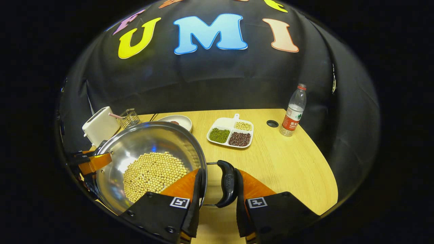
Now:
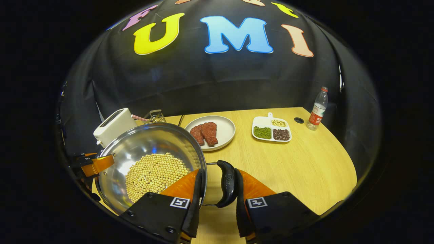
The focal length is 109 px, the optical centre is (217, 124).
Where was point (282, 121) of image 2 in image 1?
[248, 123]
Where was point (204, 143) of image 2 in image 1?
hidden
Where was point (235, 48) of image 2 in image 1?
[204, 47]
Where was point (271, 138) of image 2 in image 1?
[225, 142]
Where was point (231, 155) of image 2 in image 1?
hidden
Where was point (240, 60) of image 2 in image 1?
[210, 59]
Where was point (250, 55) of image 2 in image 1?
[221, 52]
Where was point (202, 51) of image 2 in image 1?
[173, 52]
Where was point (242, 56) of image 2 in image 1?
[212, 54]
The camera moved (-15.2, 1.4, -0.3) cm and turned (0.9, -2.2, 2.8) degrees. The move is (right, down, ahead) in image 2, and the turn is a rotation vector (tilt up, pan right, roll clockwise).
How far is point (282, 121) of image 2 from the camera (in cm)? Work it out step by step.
In image 1: (248, 123)
Lens distortion: too large to triangulate
Estimated depth ≈ 43.8 cm
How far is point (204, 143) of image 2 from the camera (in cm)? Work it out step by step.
In image 1: hidden, so can't triangulate
Estimated depth ≈ 39.0 cm
